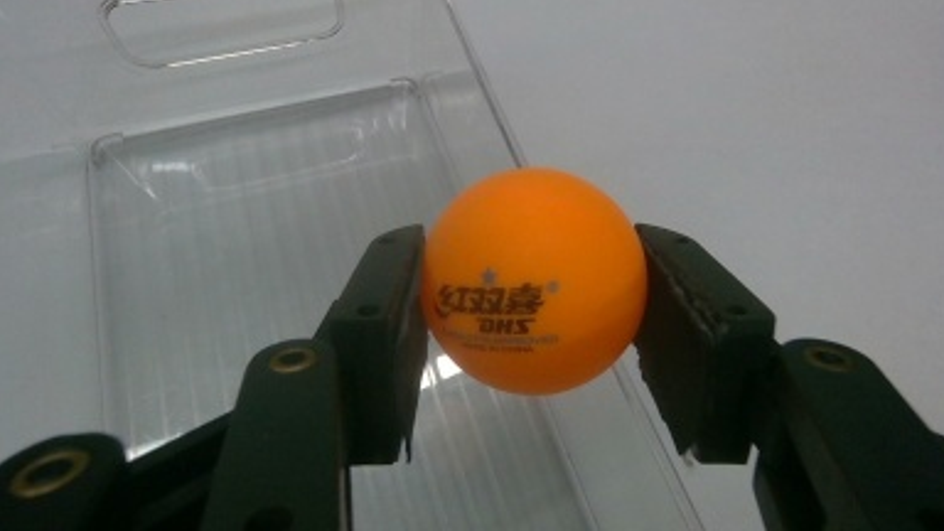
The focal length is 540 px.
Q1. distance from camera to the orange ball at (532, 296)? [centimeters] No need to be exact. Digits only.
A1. 7

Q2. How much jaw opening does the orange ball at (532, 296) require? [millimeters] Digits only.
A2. 32

